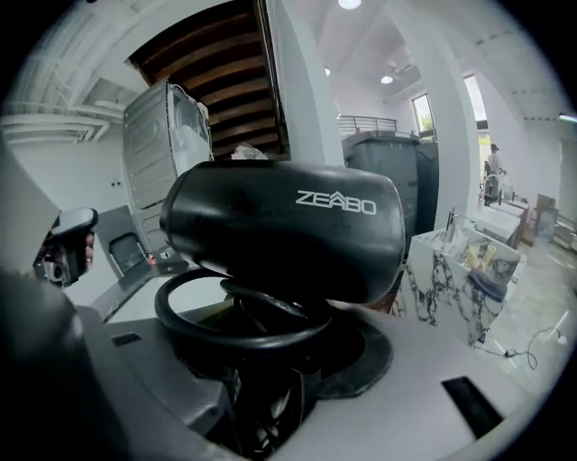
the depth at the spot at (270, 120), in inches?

63.4 inches.

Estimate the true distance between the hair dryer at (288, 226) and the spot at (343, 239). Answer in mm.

27 millimetres.

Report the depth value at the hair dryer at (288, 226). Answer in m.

0.066 metres.

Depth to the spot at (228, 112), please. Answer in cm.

137.3 centimetres.

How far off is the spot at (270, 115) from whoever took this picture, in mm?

1576 millimetres.

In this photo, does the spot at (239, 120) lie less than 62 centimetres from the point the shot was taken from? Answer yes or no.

No.

